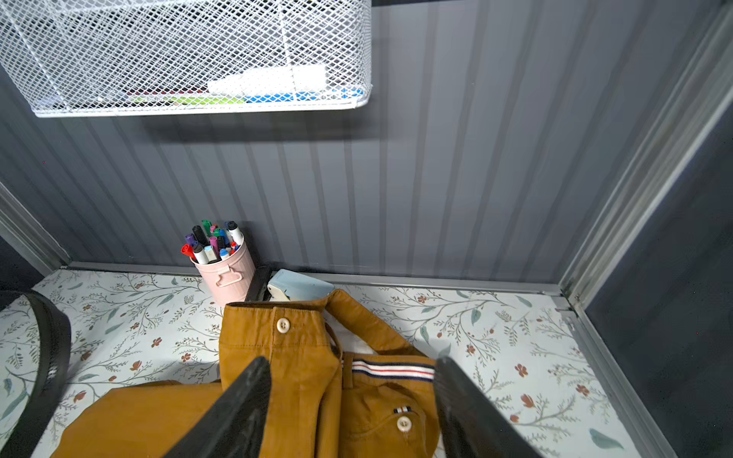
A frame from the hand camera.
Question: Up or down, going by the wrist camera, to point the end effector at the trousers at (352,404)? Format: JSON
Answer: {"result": "down"}

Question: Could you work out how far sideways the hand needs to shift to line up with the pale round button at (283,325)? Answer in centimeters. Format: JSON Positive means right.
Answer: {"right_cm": -8.1}

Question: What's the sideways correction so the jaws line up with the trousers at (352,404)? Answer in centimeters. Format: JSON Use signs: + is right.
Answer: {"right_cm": -0.5}

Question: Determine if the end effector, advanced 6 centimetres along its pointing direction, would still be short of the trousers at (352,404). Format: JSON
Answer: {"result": true}

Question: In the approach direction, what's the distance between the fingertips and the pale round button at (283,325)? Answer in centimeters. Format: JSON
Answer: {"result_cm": 14.5}

